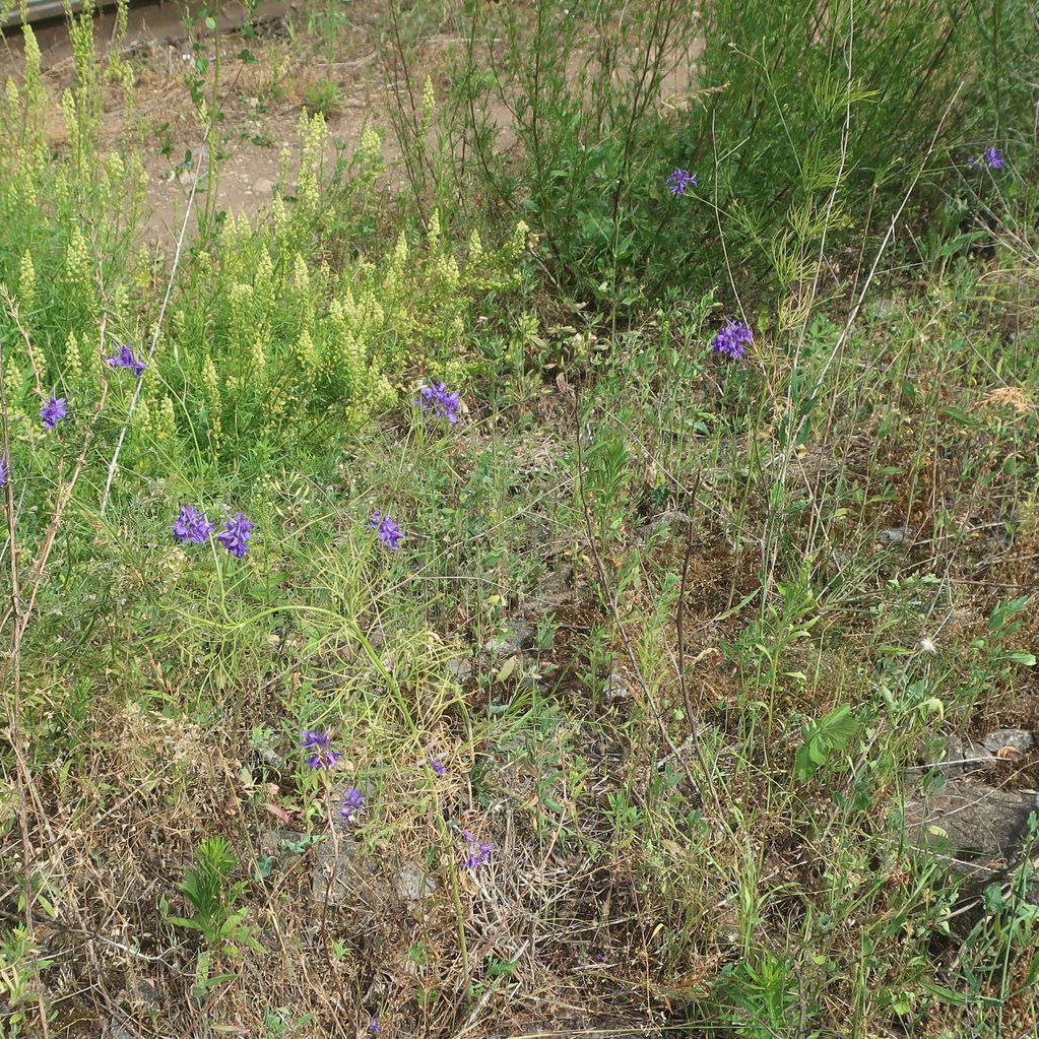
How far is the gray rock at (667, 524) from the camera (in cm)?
314.6
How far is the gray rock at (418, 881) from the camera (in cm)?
224.4
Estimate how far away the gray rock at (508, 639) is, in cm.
282.6
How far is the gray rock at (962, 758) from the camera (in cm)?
257.8
